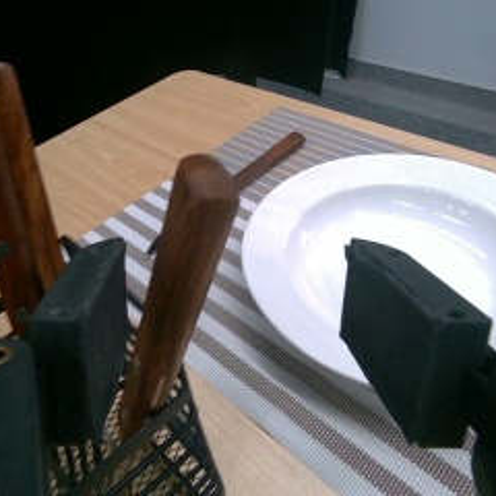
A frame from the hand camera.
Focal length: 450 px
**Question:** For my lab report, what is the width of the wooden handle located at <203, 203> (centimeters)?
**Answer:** About 1.3 centimeters.

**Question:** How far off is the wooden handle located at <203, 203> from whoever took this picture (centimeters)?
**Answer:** Roughly 8.4 centimeters from the viewpoint.

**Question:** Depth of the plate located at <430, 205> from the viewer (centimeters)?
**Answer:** The camera is 33.5 centimeters from the plate located at <430, 205>.

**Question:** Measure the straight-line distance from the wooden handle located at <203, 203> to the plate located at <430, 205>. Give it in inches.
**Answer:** Close to 12.1 inches.

